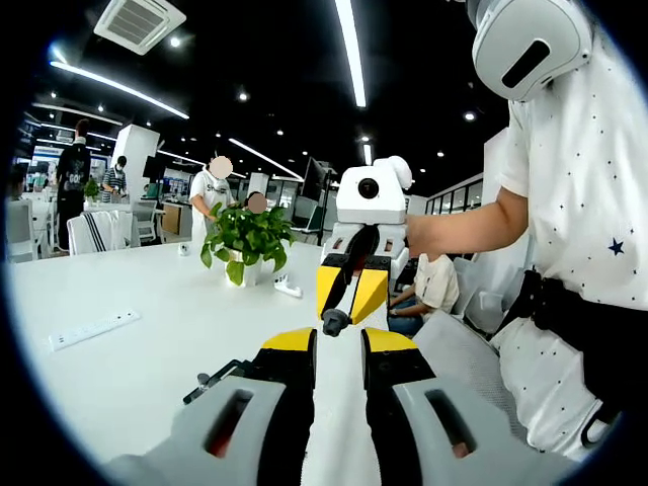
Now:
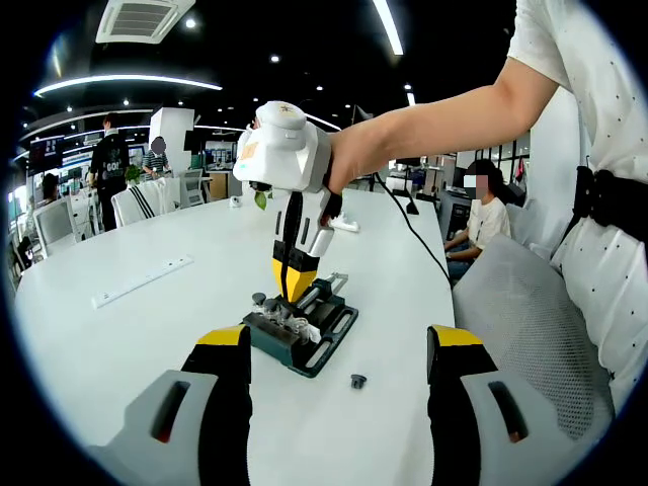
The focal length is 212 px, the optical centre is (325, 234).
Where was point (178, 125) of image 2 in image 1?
[142, 147]
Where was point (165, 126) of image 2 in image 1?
[130, 145]
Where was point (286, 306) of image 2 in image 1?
hidden
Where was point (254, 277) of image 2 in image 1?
[201, 345]
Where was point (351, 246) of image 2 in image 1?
[294, 313]
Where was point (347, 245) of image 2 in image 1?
[290, 312]
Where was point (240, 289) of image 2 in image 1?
[187, 355]
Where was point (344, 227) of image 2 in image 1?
[288, 292]
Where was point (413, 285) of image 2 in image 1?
[354, 355]
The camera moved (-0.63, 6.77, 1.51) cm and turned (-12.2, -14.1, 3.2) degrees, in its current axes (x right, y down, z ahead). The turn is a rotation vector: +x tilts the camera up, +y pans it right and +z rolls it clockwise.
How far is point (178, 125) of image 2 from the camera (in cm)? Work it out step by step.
Same point in image 1: (142, 147)
Lens distortion: too large to triangulate
Estimated depth ≈ 337.8 cm
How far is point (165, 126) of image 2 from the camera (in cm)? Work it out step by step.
Same point in image 1: (130, 145)
Lens distortion: too large to triangulate
Estimated depth ≈ 308.8 cm
